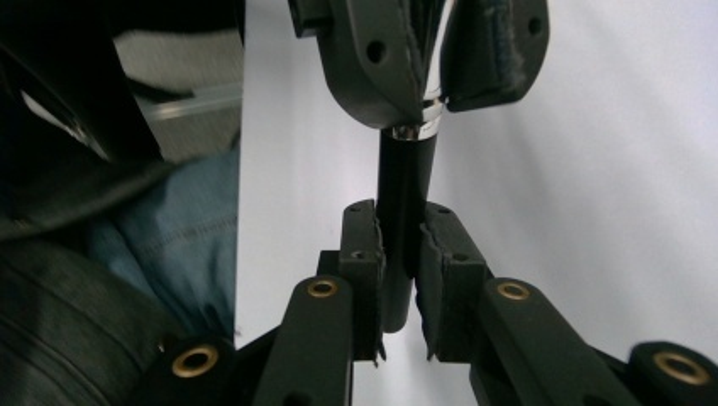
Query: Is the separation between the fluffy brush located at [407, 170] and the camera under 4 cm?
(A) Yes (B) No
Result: B
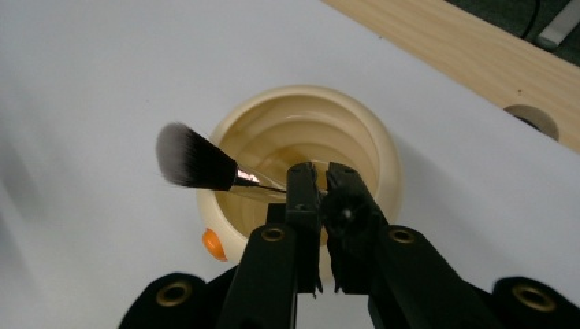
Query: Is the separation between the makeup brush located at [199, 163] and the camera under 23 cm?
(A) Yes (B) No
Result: A
